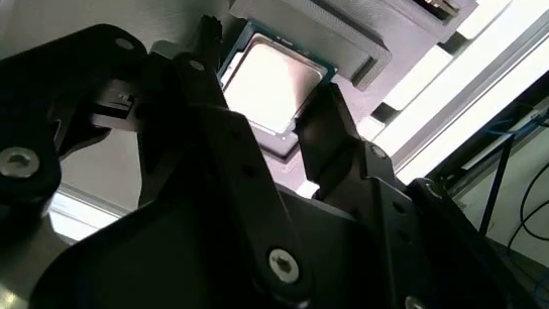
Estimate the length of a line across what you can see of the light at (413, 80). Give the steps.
Physical size ≈ 3.1 cm
Endpoints: (389, 105), (444, 50)
Apparent size = √((444 − 389)² + (105 − 50)²) = 78 px
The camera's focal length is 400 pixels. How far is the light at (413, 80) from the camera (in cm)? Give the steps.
Distance from the camera = focal length × physical size / apparent size = 400 × 3.1 / 78 = 15.9 cm
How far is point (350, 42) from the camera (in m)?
0.140
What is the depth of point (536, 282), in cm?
149.1
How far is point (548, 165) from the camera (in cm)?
113.4
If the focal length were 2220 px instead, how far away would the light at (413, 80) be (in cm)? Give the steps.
Distance from the camera = focal length × physical size / apparent size = 2220 × 3.1 / 78 = 88.2 cm
